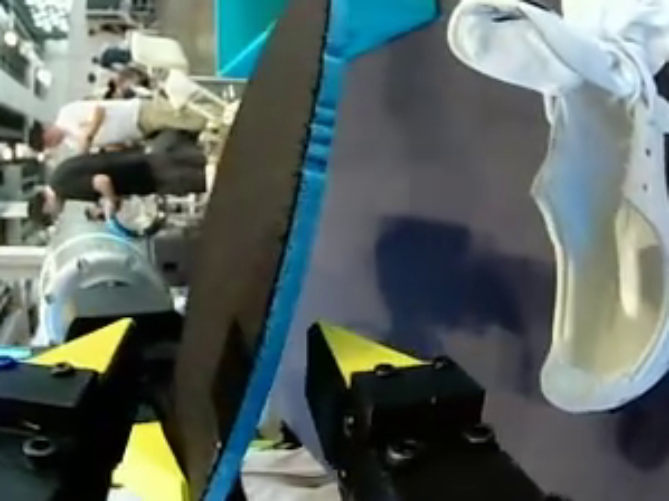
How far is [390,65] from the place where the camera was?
51.2 cm

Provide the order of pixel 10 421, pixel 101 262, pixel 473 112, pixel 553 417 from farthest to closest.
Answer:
1. pixel 473 112
2. pixel 553 417
3. pixel 101 262
4. pixel 10 421

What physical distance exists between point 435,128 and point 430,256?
13.0 cm

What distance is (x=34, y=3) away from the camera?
5395 mm

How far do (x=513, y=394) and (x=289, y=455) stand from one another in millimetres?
972

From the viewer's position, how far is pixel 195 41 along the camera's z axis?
4390 millimetres

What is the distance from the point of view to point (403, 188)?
0.522 m

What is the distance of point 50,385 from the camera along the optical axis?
2.87 inches

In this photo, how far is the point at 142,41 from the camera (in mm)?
2612

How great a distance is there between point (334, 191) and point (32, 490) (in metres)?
0.630

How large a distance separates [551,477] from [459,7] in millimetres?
368

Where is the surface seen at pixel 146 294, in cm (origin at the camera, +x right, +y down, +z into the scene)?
(-10.7, 2.8, 25.7)

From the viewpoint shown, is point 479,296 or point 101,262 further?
point 479,296

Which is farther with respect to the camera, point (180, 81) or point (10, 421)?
point (180, 81)

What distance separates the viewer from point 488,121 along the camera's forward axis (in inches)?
15.47

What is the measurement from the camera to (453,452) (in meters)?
0.078

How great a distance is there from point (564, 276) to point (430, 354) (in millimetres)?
277

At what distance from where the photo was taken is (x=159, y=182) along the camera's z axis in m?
2.692

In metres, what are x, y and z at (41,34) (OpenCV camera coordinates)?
(-4.452, -3.232, 5.643)

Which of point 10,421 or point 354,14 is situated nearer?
point 10,421

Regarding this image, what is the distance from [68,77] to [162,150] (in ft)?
15.201

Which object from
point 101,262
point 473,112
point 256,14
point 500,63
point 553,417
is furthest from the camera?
point 256,14

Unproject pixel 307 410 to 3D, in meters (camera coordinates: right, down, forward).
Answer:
(-0.036, 0.287, 0.810)
